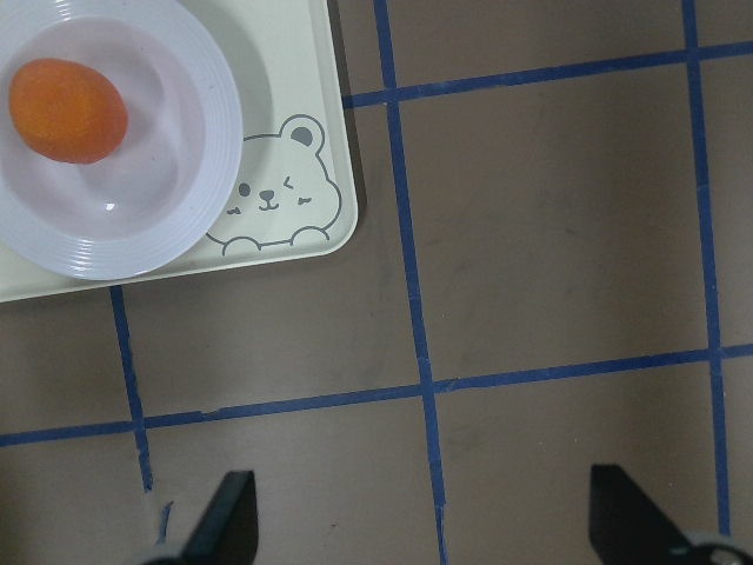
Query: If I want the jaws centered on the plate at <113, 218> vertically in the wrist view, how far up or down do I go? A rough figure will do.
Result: Up 0.08 metres.
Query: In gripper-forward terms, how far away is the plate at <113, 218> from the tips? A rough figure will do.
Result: 0.29 metres.
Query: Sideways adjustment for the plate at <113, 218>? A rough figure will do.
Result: Left 0.23 metres.
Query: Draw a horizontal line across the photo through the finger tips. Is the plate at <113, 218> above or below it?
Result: Above.
